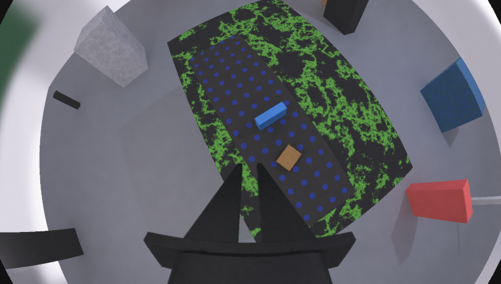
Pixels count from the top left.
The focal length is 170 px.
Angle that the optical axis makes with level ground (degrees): 76
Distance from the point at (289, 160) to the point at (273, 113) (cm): 12.6
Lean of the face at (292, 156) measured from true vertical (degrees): 90
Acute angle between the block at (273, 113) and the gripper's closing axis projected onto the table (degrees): 32
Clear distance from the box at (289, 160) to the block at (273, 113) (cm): 7.6
